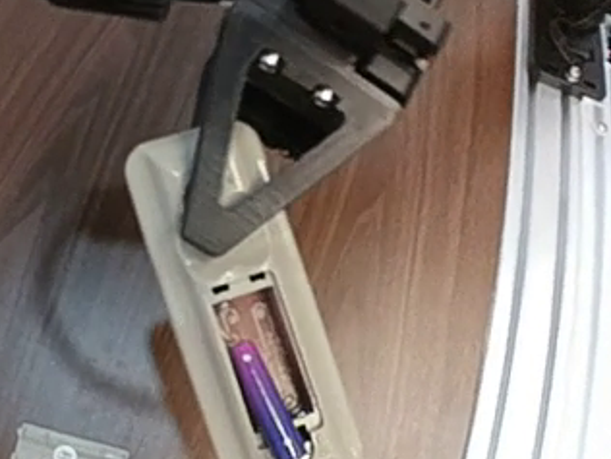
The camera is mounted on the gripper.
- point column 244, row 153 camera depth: 0.22 metres
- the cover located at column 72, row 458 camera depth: 0.29 metres
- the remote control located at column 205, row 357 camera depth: 0.21 metres
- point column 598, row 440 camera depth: 0.36 metres
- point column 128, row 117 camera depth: 0.38 metres
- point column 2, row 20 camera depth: 0.40 metres
